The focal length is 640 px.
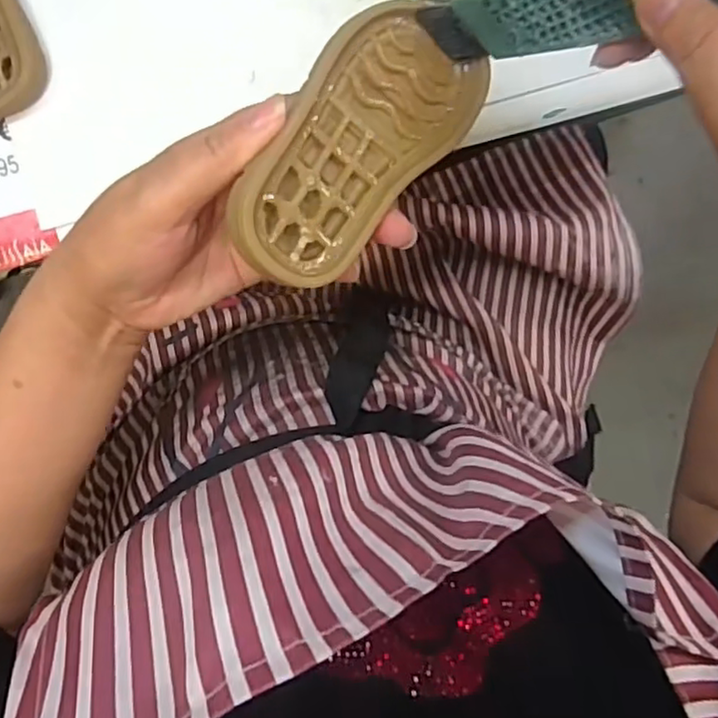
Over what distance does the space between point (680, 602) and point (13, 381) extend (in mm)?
275

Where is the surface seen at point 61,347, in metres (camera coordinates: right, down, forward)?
(-0.124, -0.006, 0.266)

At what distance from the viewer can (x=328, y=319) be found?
0.446 m

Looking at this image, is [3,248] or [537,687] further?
[3,248]

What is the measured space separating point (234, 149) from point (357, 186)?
52 mm

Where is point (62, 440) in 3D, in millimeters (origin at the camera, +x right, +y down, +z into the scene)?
(-130, 33, 284)

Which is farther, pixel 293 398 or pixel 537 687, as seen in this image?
pixel 293 398

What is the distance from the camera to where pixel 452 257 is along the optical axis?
51.7 centimetres

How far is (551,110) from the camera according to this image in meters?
0.363

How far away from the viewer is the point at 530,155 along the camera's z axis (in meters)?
0.487

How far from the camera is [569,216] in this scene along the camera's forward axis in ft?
1.493

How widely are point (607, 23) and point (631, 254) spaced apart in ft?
0.851

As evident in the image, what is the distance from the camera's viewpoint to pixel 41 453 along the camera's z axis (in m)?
0.281

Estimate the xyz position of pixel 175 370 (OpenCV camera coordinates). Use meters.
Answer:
(-0.127, 0.005, 0.445)

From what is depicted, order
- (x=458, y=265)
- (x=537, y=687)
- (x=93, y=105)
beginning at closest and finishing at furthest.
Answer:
(x=537, y=687) → (x=93, y=105) → (x=458, y=265)

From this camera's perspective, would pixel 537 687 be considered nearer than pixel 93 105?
Yes

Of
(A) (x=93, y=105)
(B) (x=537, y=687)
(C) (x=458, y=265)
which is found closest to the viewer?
(B) (x=537, y=687)

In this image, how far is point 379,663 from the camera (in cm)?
22.5

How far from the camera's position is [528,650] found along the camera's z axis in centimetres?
23.0

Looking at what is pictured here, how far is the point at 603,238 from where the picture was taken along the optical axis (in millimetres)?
448

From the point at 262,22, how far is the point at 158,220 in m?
0.157

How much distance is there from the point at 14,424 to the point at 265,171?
0.513ft

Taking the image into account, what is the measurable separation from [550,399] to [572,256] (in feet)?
0.366
